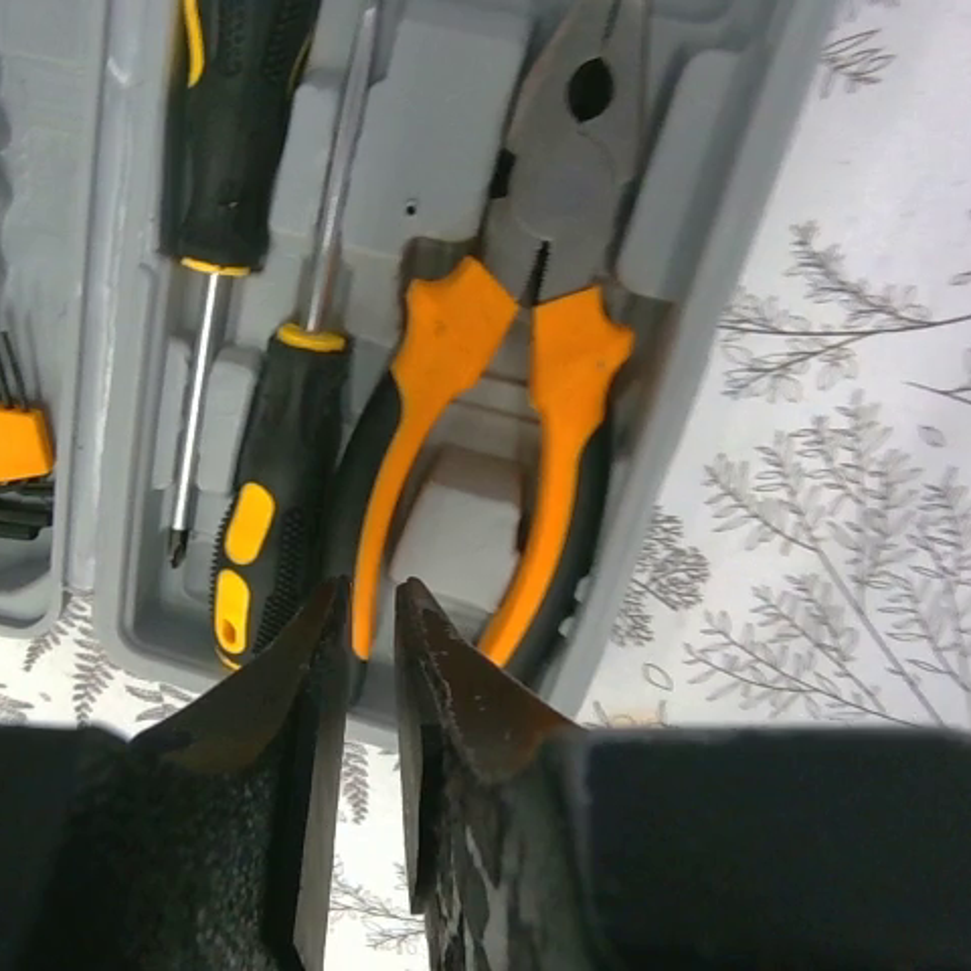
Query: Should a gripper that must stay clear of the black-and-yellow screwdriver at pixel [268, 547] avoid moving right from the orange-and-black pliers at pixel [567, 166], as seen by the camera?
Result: No.
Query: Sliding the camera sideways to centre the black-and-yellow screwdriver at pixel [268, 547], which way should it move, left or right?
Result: Left.
